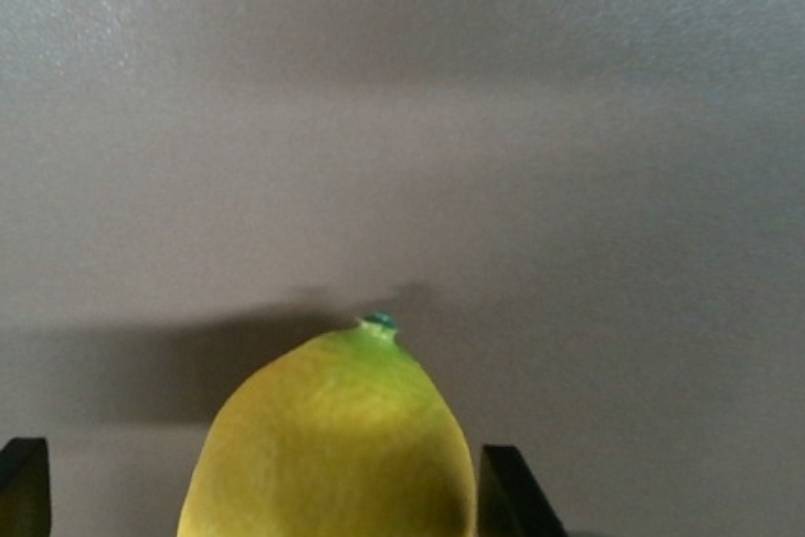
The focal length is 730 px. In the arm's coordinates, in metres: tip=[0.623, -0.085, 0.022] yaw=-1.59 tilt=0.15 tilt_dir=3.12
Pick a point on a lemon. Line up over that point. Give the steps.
Lemon: pixel (325, 496)
Where the gripper would land: (265, 480)
Offset right in the picture ≈ 0.014 m
Offset up in the picture ≈ 0.016 m (as if seen from straight overhead; perspective puts the point's pixel below the landing spot)
Picture right, in the arm's axes = (cos(yaw), sin(yaw)) = (cos(-1.59), sin(-1.59)) = (-0.019, -1.000)
Picture up, in the arm's axes = (-sin(yaw), cos(yaw)) = (1.000, -0.019)
Move = offset right · picture right + offset up · picture up = 0.014 · (-0.019, -1.000) + 0.016 · (1.000, -0.019) = (0.016, -0.014) m
Target = tip + move = (0.623, -0.085) + (0.016, -0.014) = (0.639, -0.099) m
Length of the move = √(0.016² + (-0.014)²) = 0.021 m
Lined up to begin with (within 0.02 m)? 0.021 ≥ 0.02, so no
